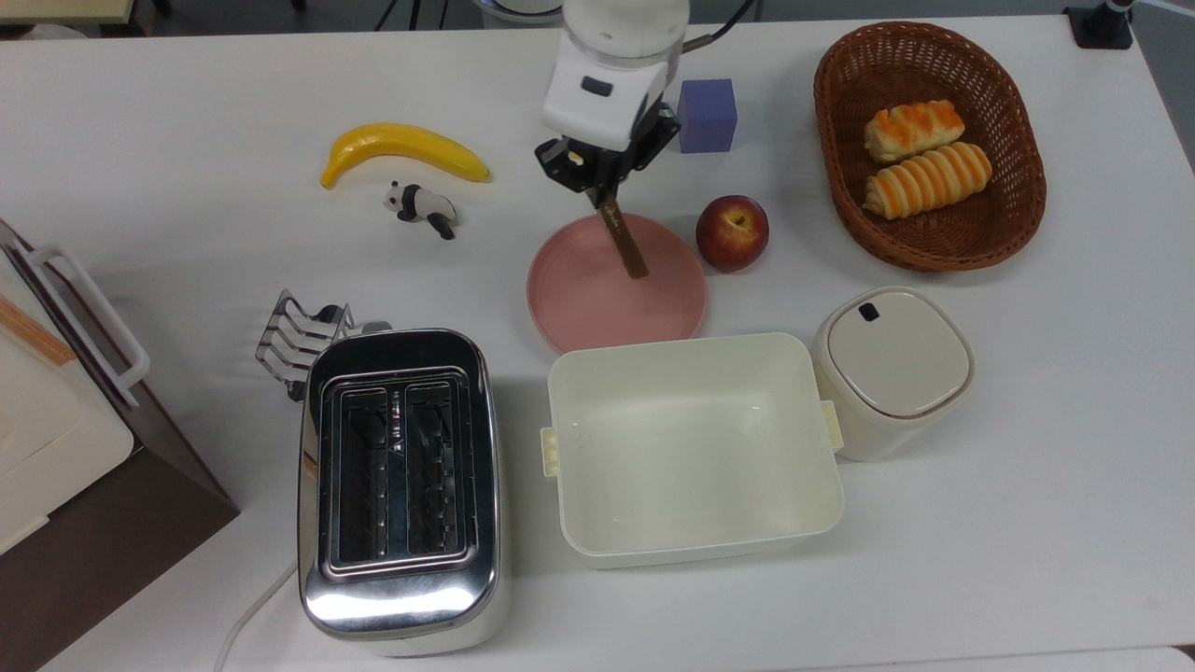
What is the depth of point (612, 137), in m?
0.568
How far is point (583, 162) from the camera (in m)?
0.737
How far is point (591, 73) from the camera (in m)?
0.568
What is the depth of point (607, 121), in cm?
56.3
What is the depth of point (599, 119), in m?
0.564
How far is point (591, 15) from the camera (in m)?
0.546
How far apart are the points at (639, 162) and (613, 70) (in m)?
0.176
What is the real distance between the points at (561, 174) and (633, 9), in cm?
19.4
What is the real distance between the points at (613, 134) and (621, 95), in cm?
2.7
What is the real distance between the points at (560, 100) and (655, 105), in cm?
10.0
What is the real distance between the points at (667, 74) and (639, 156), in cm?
14.3
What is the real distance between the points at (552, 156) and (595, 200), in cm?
9.6
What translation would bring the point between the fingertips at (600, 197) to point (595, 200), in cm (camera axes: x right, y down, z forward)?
-0.5, 0.5, -1.4
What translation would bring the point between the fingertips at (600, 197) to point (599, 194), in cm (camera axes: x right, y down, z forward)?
-0.1, 0.2, -2.7
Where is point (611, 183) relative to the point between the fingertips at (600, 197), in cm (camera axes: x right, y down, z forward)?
1.0, -0.8, -3.1
